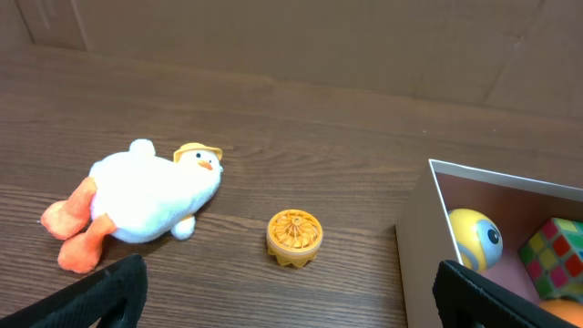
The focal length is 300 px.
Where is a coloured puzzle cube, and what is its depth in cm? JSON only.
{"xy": [551, 251], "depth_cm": 27.0}
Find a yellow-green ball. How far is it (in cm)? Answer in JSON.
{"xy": [476, 232], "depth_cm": 25.3}
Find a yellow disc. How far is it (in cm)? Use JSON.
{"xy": [294, 228], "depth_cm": 27.6}
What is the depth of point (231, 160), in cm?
37.8
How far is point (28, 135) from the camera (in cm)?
36.9
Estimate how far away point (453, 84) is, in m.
0.580
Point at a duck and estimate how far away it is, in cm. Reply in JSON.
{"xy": [142, 192], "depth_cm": 23.6}
